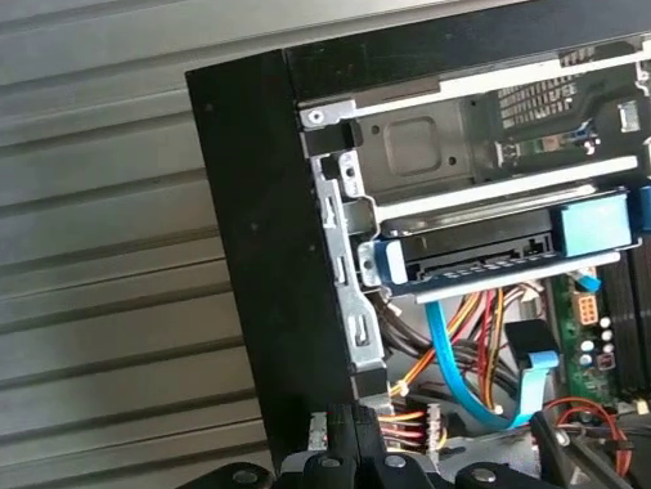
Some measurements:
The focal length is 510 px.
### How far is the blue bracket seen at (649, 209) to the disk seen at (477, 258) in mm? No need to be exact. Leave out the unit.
68

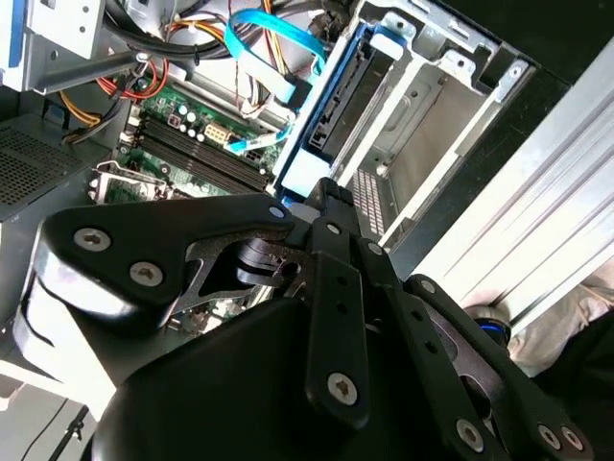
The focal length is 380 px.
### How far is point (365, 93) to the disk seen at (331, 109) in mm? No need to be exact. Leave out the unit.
20

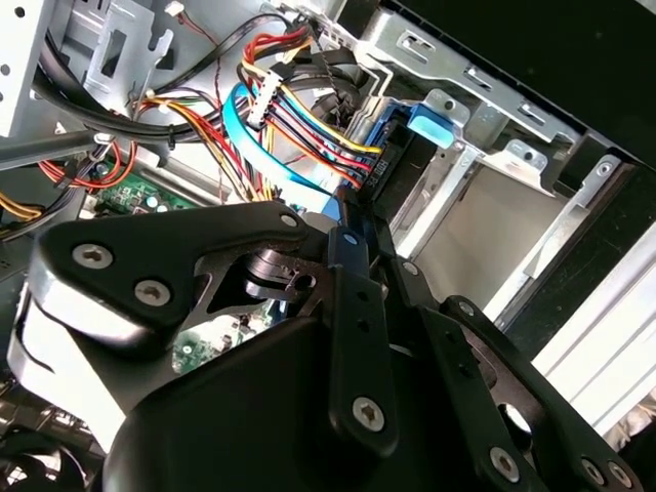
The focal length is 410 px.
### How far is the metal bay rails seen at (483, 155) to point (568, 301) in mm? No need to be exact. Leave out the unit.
65

